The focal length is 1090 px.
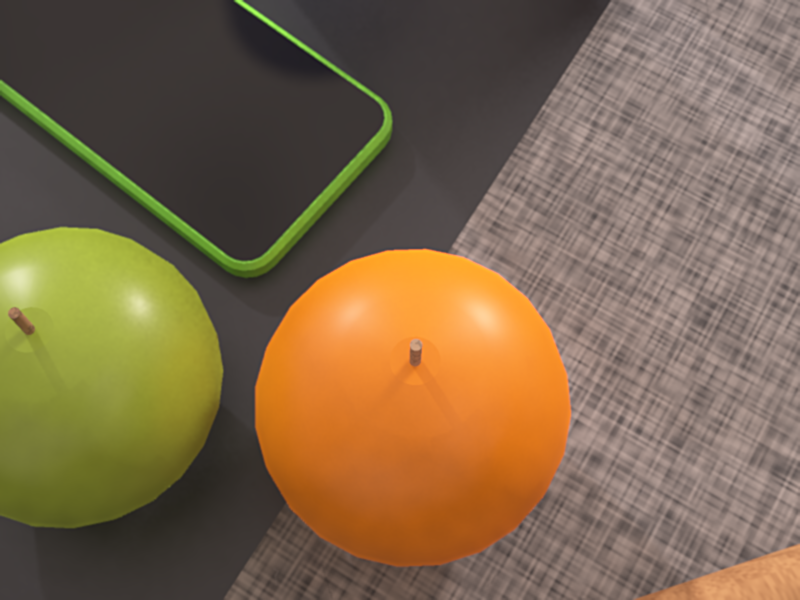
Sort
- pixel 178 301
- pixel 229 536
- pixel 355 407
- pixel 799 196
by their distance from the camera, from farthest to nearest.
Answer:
pixel 799 196, pixel 229 536, pixel 178 301, pixel 355 407

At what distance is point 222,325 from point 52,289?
0.07 metres

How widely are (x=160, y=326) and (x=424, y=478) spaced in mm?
69

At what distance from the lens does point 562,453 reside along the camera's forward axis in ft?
0.82

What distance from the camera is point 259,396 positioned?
0.25 meters

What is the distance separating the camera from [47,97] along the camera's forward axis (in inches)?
12.68

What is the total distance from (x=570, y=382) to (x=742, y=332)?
51 millimetres

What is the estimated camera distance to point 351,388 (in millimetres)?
228

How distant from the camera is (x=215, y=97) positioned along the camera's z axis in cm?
32.2

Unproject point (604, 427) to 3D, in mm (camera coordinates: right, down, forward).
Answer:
(55, 34, 294)

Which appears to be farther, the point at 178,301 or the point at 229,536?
the point at 229,536

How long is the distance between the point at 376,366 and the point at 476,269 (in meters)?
0.04

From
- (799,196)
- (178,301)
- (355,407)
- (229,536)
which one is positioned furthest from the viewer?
(799,196)

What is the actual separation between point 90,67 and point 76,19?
0.060 ft

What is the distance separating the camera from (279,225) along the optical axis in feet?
1.01

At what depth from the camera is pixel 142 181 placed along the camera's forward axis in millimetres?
312

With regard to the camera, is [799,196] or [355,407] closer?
[355,407]

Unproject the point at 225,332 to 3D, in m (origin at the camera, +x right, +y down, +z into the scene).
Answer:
(-0.049, 0.009, 0.304)

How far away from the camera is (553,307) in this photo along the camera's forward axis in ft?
1.01

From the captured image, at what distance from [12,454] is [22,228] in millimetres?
102

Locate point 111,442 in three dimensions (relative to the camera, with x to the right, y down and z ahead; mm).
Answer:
(-62, 31, 236)

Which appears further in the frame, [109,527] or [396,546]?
[109,527]

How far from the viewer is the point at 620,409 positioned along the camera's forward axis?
11.66 inches
